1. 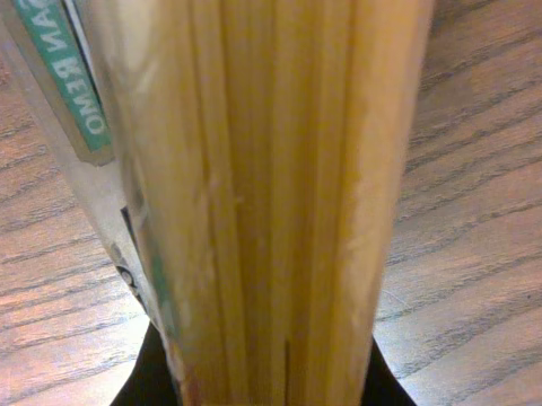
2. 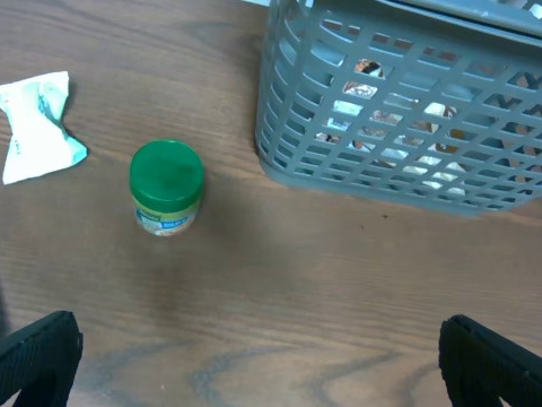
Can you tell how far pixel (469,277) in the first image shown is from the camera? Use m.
0.104m.
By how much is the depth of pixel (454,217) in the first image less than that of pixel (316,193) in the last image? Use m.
0.363m.
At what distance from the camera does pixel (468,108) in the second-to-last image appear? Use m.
0.085m.
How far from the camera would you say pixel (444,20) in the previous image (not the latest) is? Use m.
0.077m.
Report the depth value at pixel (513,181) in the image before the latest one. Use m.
0.092m.
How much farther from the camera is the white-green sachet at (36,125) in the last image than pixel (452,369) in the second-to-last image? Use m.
0.235m.
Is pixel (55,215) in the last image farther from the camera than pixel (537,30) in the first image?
Yes.
